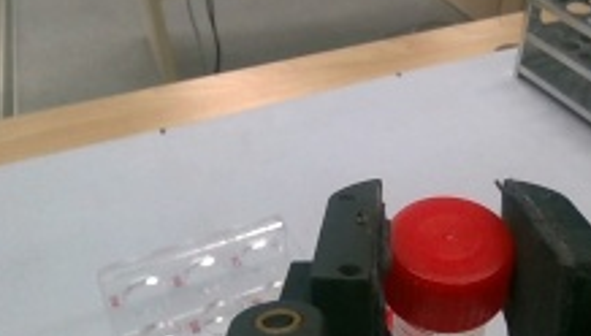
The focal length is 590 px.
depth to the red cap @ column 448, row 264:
91 millimeters.
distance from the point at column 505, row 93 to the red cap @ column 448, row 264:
419 millimeters.
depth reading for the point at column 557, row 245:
77 millimeters.
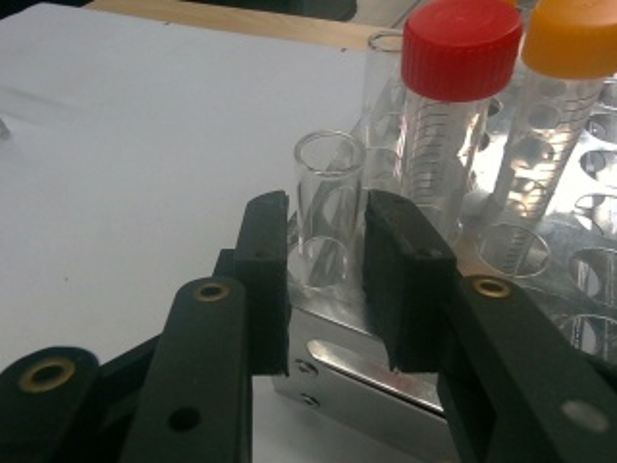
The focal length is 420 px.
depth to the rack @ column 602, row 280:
106 millimeters.
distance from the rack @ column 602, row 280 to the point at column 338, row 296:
67 millimeters.
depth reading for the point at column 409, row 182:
94 millimeters.
